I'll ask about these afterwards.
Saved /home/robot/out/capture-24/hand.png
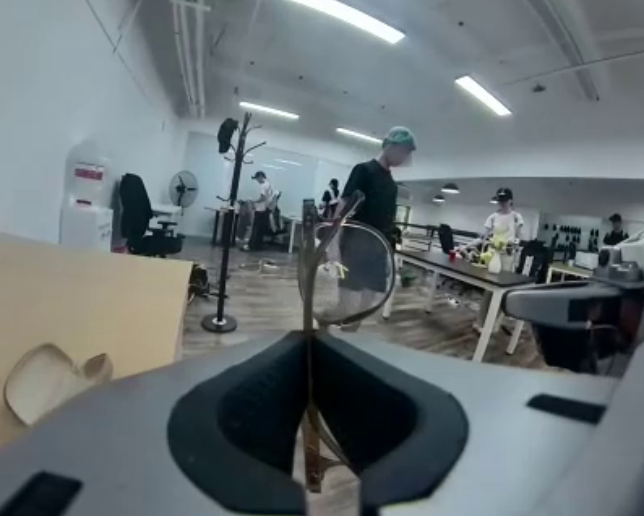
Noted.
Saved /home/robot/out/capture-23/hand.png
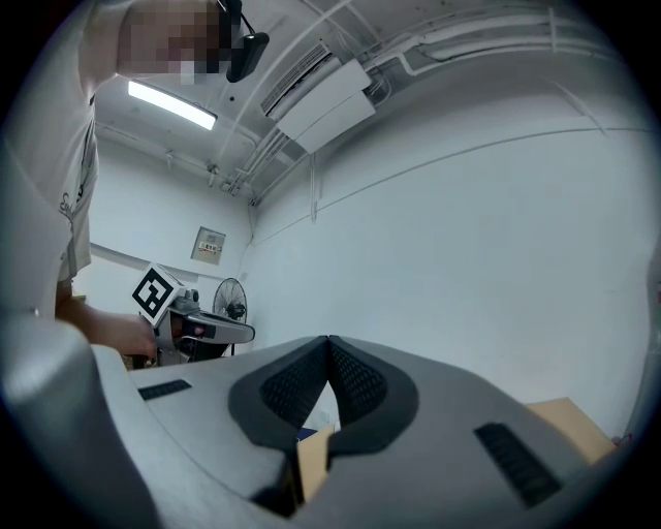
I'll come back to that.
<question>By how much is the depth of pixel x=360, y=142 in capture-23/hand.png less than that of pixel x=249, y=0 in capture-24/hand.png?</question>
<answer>0.59 m</answer>
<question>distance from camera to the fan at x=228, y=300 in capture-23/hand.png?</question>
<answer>~1.74 m</answer>
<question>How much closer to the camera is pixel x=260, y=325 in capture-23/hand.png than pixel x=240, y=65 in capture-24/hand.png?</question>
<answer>1.83 m</answer>
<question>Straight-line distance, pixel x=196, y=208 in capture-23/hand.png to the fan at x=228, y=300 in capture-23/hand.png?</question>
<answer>~1.67 m</answer>
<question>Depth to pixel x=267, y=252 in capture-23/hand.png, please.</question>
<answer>~2.04 m</answer>
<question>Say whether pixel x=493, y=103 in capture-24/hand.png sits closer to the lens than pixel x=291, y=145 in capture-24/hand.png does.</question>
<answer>yes</answer>
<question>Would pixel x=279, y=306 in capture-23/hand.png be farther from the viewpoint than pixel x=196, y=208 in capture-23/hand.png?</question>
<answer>no</answer>
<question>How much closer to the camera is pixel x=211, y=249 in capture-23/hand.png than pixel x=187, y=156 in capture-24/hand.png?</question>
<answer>2.21 m</answer>
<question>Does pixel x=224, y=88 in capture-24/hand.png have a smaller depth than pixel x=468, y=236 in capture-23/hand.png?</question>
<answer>no</answer>
